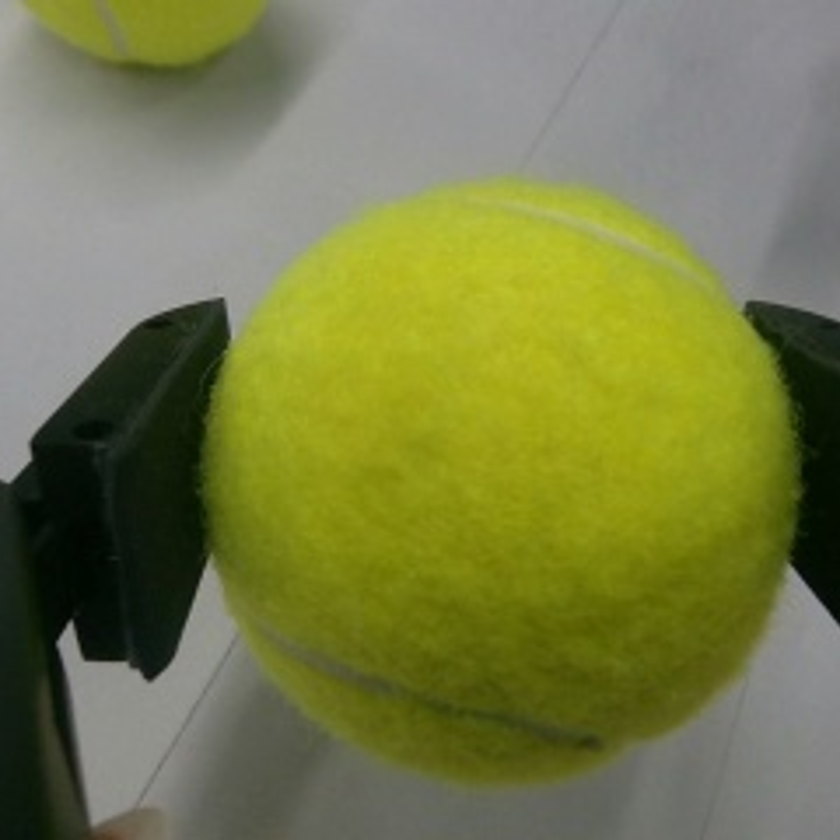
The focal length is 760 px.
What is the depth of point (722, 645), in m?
0.081
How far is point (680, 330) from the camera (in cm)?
8.0
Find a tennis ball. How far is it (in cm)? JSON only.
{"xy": [502, 463], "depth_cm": 7.4}
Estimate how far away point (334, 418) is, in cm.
7.8
